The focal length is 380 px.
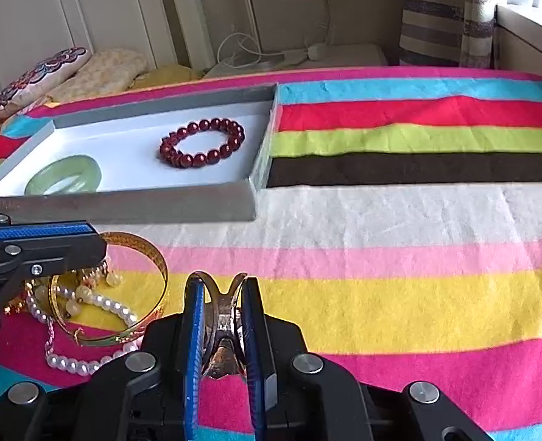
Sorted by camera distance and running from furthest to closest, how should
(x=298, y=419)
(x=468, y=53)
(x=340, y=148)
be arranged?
(x=468, y=53)
(x=340, y=148)
(x=298, y=419)

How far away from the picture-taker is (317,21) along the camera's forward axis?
1.008m

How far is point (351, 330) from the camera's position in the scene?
6.78 inches

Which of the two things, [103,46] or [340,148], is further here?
[103,46]

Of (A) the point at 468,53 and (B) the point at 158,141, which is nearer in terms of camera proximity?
(B) the point at 158,141

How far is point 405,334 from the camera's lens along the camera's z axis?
165mm

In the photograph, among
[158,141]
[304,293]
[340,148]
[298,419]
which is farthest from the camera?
[158,141]

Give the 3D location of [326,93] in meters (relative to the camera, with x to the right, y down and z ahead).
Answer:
(0.063, -0.137, 0.393)

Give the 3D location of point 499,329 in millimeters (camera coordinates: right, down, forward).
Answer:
(113, 54, 155)

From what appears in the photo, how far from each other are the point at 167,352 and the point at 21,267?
8.9 centimetres

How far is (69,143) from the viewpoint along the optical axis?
0.397 meters

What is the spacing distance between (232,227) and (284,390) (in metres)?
0.175

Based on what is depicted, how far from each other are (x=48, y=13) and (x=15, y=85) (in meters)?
0.389

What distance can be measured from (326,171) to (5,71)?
162.6cm

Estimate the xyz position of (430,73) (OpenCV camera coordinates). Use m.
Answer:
(0.200, -0.174, 0.407)

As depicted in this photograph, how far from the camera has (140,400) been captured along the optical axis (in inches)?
2.61

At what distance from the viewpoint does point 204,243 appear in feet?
0.770

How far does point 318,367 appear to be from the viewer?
0.246 ft

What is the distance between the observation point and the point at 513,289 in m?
0.169

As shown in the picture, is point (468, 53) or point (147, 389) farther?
point (468, 53)

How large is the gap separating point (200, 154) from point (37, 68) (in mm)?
962

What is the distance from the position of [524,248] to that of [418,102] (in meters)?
0.210

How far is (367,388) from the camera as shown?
0.245 feet
